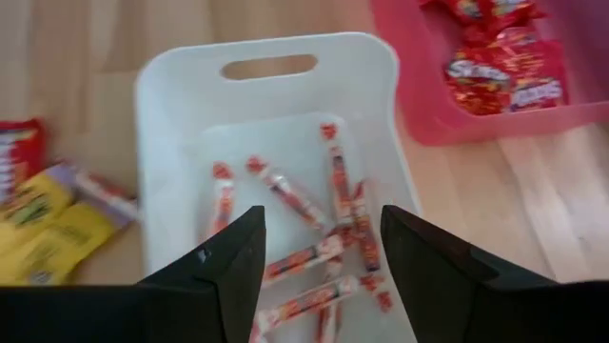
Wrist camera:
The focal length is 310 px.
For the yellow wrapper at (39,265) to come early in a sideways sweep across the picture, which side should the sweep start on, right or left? left
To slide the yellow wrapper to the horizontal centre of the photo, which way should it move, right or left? right
